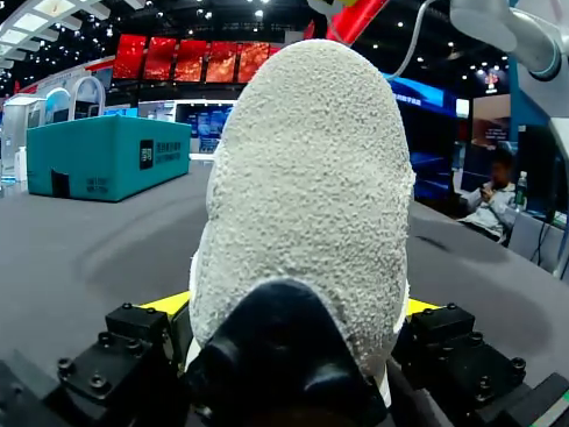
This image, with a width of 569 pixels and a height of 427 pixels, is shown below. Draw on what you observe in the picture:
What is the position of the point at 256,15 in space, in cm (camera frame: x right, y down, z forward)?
(-69.1, -426.9, 404.9)

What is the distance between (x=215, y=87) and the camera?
15.936ft

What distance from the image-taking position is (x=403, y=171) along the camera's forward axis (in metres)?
0.063

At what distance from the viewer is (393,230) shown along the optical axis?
6.0cm

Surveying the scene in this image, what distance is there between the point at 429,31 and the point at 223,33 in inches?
174.80

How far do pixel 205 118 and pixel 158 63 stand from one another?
6.175 feet

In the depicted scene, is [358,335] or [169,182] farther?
[169,182]

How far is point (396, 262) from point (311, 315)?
0.026 meters

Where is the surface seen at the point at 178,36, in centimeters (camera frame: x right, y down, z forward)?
(-255.0, -406.0, 424.1)

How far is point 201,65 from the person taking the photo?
4628 mm

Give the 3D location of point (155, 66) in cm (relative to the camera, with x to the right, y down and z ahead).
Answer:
(-307.4, -335.7, 440.8)

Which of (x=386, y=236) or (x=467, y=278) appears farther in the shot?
(x=467, y=278)

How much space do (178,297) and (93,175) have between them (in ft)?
1.196

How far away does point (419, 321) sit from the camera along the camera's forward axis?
0.213 feet

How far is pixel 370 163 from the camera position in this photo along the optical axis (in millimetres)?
60

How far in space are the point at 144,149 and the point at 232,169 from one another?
438 millimetres

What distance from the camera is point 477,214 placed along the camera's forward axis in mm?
1413

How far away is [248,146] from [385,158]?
0.037m

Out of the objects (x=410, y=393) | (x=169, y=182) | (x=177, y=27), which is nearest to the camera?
(x=410, y=393)

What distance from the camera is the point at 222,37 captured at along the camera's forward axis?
4446 mm

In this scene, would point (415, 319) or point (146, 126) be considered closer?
point (415, 319)

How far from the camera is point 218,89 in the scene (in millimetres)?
4876

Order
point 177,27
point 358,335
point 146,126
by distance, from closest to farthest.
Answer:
point 358,335
point 146,126
point 177,27
